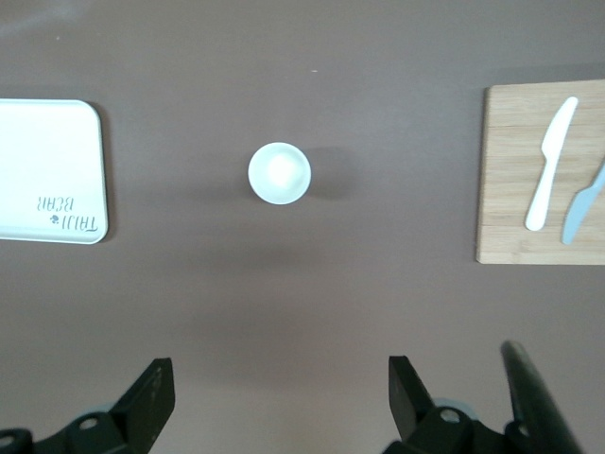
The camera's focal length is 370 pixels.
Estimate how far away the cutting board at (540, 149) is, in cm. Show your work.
Actual size ≈ 24.0 cm
Opposite edges: (540, 83), (540, 263)
Apparent size = 263 − 83 = 180 px
Depth = focal length × actual size ÷ apparent size = 370 × 24.0 ÷ 180 = 49.3 cm
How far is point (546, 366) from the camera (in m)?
0.54
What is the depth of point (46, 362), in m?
0.65
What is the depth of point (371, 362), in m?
0.57
